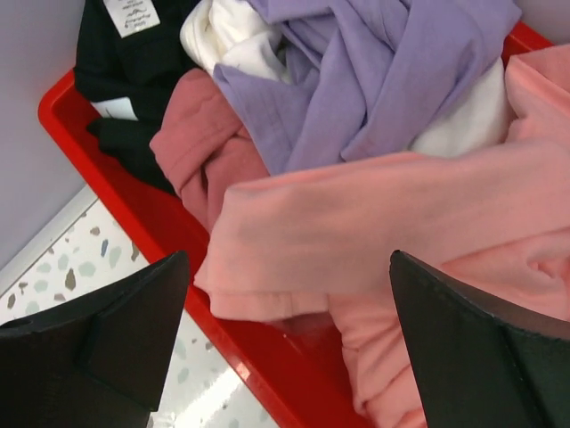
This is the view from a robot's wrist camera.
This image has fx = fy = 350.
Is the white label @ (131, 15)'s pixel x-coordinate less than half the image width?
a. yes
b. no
a.
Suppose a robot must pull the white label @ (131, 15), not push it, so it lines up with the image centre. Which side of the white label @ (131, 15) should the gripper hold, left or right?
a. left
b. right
b.
